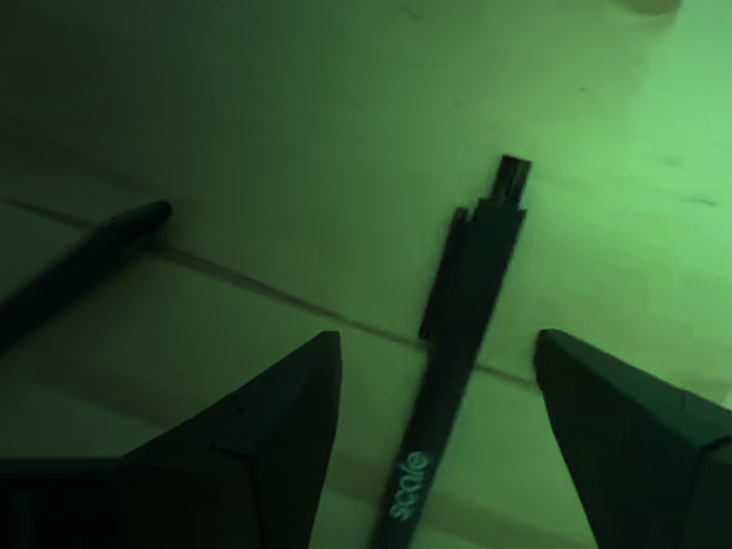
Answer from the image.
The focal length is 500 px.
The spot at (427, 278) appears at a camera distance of four inches.
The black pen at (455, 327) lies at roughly four inches from the camera.
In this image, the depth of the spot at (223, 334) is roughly five inches.
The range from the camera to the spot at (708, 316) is four inches.
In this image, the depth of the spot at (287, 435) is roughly three inches.
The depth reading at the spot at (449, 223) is four inches.
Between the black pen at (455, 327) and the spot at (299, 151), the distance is two inches.
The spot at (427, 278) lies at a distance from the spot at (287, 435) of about two inches.
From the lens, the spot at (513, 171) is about four inches away.
